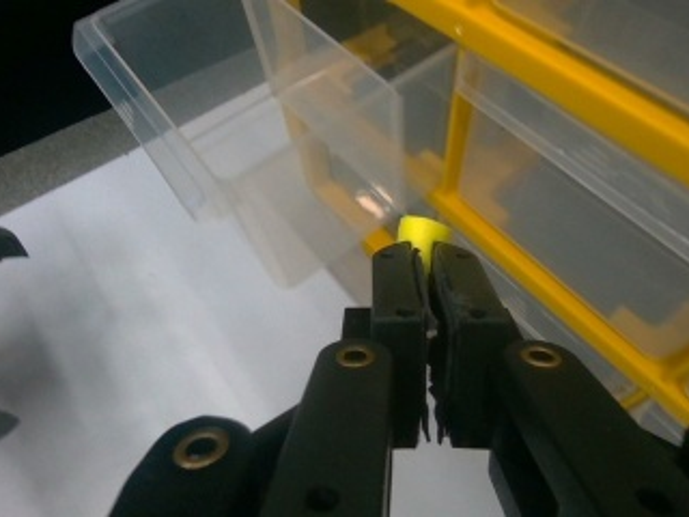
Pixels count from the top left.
1. What's the camera depth reading for the spot at column 588, row 173?
Approximately 13.5 cm
2. What's the camera depth reading for the spot at column 160, row 216?
Approximately 39.4 cm
3. What's the camera depth reading for the spot at column 89, row 474?
Approximately 29.4 cm
4. What's the camera depth reading for the spot at column 78, row 48?
Approximately 19.6 cm
5. What's the camera depth reading for the spot at column 298, row 117?
Approximately 28.2 cm
6. What's the camera depth reading for the spot at column 97, row 134?
Approximately 125.6 cm
7. Checking: how far is the spot at column 270, row 70 from my camera right now?
Approximately 25.6 cm
